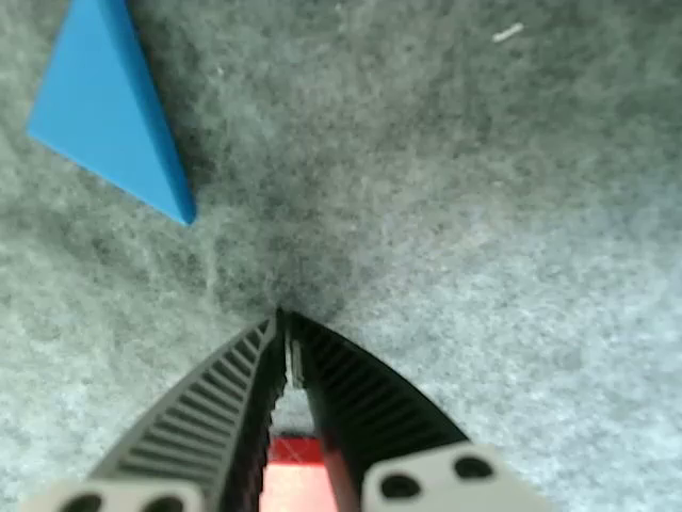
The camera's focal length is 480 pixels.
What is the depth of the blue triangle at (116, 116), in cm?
8.8
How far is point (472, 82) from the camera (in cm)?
8.9
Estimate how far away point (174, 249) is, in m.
0.111
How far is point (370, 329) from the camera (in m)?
0.116
